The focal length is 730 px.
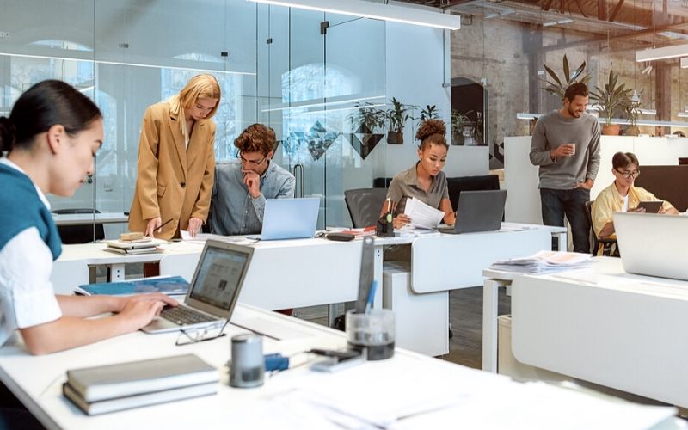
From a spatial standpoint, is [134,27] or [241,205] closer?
[241,205]

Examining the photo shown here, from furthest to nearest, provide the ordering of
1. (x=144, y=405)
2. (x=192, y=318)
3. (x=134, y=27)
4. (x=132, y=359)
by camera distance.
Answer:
(x=134, y=27) > (x=192, y=318) > (x=132, y=359) > (x=144, y=405)

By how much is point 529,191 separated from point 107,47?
406 centimetres

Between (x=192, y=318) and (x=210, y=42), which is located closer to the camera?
(x=192, y=318)

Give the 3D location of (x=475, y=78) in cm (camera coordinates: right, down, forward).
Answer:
(186, -194, 1041)

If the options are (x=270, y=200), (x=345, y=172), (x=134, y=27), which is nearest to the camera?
(x=270, y=200)

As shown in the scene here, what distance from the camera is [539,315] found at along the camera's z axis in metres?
2.66

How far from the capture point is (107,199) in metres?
5.67

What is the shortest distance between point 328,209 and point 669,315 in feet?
17.1

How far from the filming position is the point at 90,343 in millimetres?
1659

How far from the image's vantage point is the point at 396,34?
9.55 m

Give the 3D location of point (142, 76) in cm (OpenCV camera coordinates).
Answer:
(-161, -111, 585)

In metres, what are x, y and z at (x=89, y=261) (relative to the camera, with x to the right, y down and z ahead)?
(-1.06, 0.19, 3.04)

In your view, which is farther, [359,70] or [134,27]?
[359,70]

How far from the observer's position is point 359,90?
755 cm

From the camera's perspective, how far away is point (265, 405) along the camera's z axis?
126 centimetres

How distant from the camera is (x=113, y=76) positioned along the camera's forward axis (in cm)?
570

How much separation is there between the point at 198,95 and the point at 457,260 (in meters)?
1.62

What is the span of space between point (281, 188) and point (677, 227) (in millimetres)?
2314

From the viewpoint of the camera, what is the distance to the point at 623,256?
2.70 metres

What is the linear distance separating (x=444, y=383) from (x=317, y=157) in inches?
231

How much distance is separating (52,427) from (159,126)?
2.78m

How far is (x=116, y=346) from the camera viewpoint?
1651 mm
